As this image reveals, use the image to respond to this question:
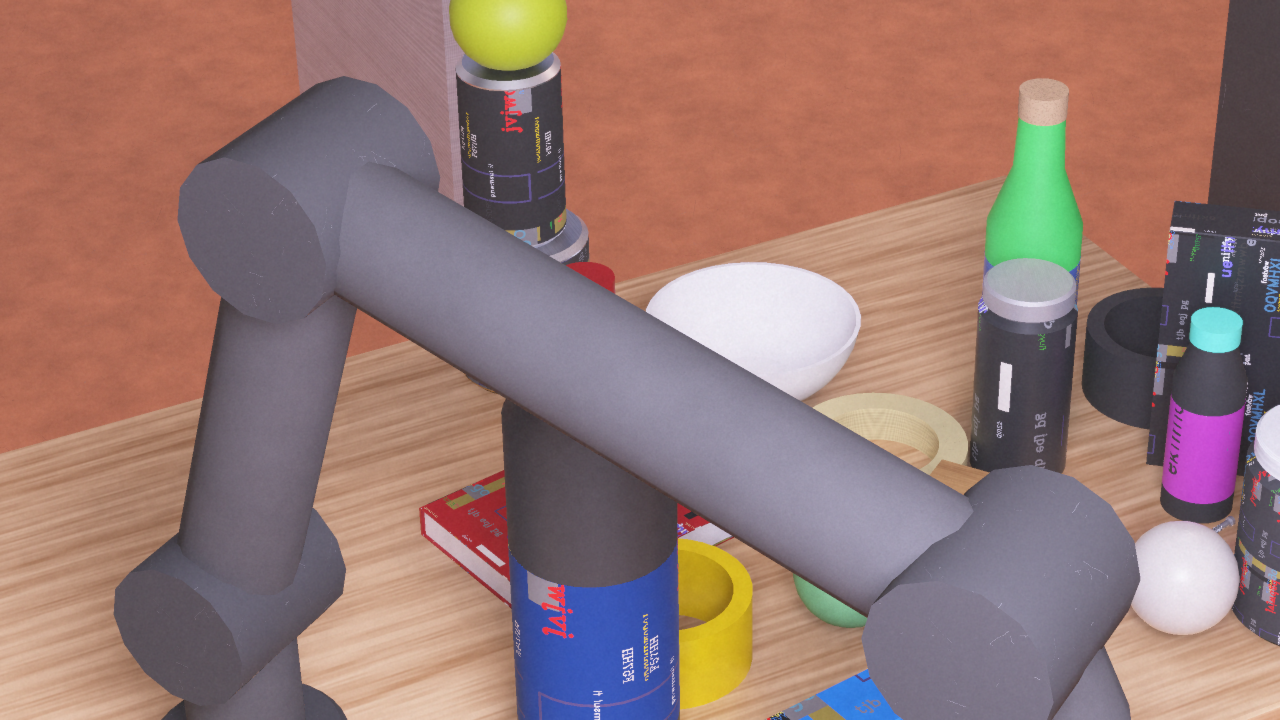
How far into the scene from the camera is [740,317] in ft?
6.076

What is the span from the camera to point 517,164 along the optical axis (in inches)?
67.88

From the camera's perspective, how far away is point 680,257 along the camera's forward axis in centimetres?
357.9

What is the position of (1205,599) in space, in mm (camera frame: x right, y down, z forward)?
(320, 135, 1550)

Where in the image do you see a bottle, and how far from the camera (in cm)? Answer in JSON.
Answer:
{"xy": [588, 576], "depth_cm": 137.9}

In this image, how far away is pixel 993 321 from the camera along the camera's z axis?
5.421 ft

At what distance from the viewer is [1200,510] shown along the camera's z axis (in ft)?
5.492

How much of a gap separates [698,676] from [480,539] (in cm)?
18.4

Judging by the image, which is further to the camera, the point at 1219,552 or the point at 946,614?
the point at 1219,552

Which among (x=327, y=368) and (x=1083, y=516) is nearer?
(x=1083, y=516)

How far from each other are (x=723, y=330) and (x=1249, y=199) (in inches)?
20.24

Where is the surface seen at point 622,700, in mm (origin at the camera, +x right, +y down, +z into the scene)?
(-9, 177, 1426)

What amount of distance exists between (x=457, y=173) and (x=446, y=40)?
18.1 cm

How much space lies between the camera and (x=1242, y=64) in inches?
82.39

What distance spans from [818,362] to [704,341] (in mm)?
121

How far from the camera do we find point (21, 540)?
5.532ft

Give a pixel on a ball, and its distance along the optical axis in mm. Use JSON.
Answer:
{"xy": [1184, 578], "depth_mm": 1548}

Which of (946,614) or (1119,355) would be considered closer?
(946,614)

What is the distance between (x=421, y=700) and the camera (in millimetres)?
1551
